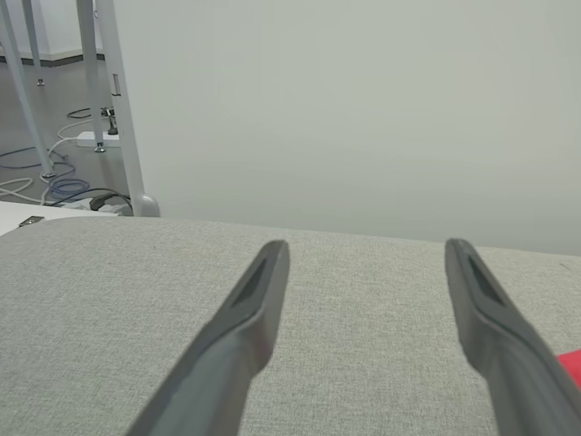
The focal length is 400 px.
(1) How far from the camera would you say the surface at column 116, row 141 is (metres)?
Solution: The surface at column 116, row 141 sits about 1.678 m away.
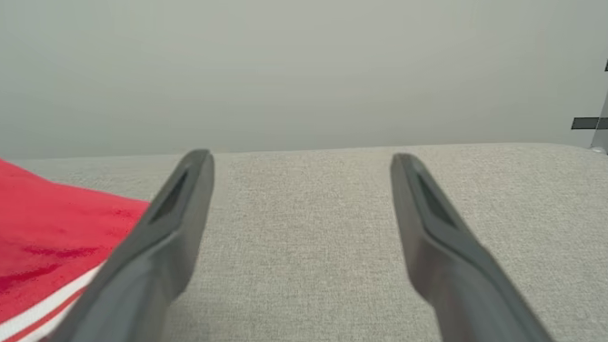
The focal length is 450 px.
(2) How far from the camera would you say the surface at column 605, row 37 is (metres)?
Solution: The surface at column 605, row 37 sits about 0.591 m away.
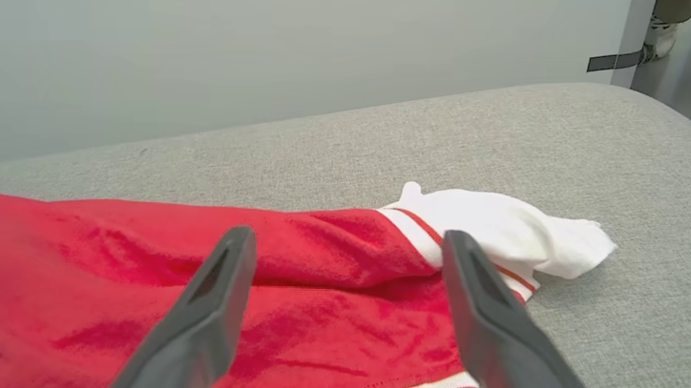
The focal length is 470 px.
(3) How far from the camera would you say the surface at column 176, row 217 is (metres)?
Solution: The surface at column 176, row 217 sits about 0.252 m away.
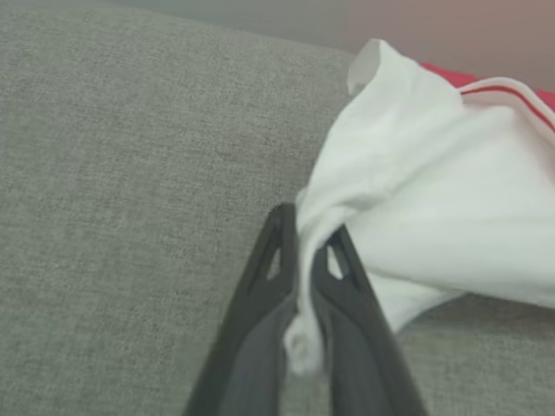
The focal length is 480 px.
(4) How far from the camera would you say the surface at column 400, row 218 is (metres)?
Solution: The surface at column 400, row 218 sits about 0.123 m away.
